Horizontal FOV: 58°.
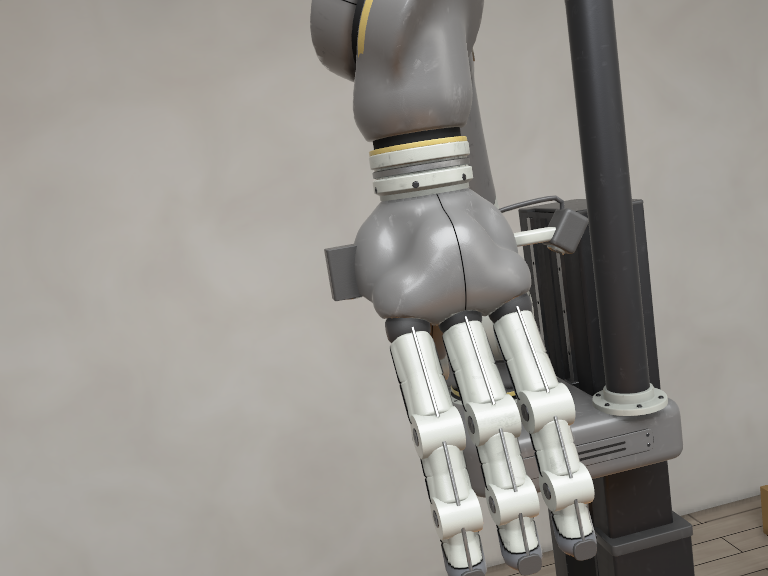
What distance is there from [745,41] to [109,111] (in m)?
2.192

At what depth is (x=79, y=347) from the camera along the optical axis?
7.112ft

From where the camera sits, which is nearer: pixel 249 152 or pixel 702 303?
pixel 249 152

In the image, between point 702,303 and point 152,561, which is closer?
point 152,561

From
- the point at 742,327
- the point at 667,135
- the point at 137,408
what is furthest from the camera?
the point at 742,327

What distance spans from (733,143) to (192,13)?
1930 mm

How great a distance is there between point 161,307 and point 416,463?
1017mm

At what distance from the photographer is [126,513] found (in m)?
2.261

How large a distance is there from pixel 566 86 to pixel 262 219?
1.128m

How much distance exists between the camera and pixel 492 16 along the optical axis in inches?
90.64

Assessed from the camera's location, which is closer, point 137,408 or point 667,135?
point 137,408

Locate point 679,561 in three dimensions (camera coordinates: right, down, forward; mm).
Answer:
(413, 382, 972)

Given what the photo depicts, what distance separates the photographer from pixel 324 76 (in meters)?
2.216

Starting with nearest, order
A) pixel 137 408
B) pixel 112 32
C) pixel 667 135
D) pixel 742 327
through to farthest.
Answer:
pixel 112 32
pixel 137 408
pixel 667 135
pixel 742 327

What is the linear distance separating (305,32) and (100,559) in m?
1.816

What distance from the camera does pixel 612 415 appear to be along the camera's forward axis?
0.847 meters

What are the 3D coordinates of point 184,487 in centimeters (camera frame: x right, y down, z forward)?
(-65.6, 65.6, 228.9)

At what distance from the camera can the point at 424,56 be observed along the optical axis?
0.373m

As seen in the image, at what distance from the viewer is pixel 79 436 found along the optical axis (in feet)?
7.222

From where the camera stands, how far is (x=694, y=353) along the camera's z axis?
8.589 feet

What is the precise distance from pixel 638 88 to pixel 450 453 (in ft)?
7.836

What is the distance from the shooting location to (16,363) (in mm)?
2136

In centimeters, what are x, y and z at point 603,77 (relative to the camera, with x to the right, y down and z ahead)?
(24.8, -23.8, 78.6)
